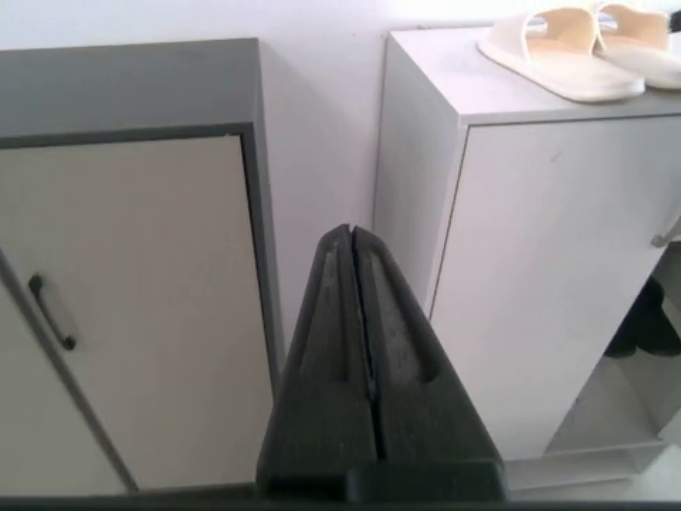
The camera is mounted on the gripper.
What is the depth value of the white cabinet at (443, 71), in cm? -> 45.0
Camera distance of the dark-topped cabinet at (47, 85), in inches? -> 16.8
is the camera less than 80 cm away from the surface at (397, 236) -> Yep
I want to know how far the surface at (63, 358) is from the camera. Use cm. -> 48.6
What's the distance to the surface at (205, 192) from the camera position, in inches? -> 15.4
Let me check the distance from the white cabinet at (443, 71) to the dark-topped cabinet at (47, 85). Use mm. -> 379
